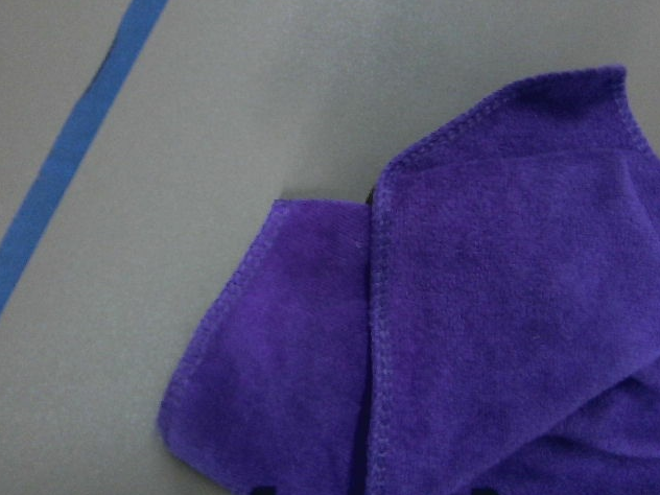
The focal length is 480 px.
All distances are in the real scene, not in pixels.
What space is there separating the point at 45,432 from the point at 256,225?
0.094m

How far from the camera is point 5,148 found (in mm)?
154

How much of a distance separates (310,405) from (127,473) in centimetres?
6.3

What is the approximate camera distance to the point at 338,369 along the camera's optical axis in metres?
0.160

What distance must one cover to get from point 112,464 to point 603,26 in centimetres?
23.4

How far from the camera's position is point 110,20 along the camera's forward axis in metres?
0.159

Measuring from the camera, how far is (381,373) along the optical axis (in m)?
0.157

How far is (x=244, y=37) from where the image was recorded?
6.49 inches

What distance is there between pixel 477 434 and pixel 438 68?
0.418ft

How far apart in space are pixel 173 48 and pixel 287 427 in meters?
0.131

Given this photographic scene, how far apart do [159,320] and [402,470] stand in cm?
9.2

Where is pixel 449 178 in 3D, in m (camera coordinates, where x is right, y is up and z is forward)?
(0.040, 0.023, 0.162)

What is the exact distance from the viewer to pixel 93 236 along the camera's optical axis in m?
0.157

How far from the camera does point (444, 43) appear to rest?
0.174 metres

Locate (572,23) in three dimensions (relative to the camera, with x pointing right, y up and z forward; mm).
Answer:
(91, 84, 181)

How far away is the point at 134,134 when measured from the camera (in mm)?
159

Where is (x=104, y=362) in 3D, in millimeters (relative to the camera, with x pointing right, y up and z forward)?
(-72, -37, 156)

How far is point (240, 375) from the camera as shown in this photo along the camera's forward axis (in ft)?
0.512
